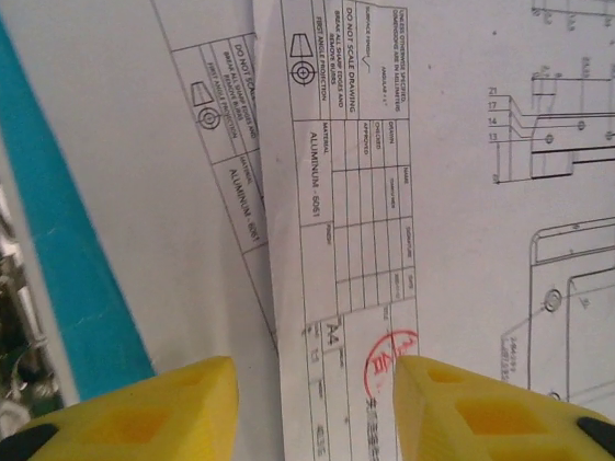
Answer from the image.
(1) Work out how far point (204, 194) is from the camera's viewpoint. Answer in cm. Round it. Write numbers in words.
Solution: eleven centimetres
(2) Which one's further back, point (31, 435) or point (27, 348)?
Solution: point (27, 348)
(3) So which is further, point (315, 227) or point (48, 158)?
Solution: point (315, 227)
